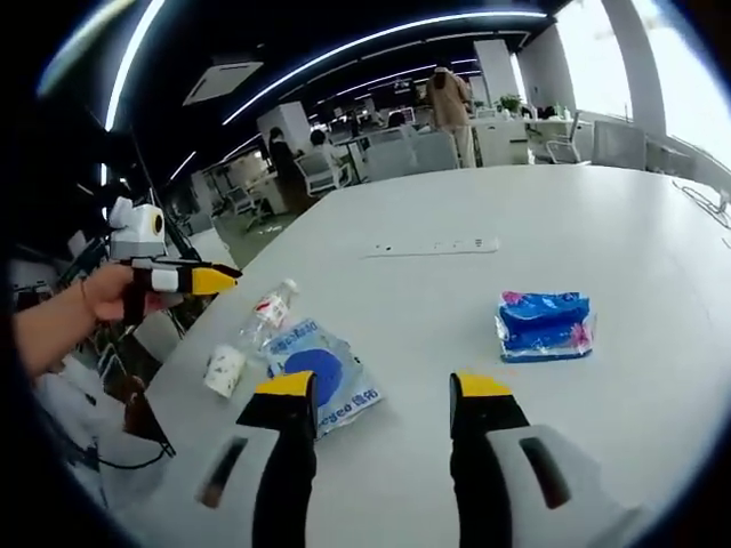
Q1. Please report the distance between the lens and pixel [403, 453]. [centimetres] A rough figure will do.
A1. 20 centimetres

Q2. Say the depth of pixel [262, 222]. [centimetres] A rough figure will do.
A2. 429 centimetres

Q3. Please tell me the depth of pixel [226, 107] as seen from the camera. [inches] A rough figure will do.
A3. 134 inches

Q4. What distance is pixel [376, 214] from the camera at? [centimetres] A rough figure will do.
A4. 74 centimetres

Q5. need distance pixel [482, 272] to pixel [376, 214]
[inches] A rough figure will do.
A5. 17 inches

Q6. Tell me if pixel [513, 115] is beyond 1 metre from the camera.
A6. Yes

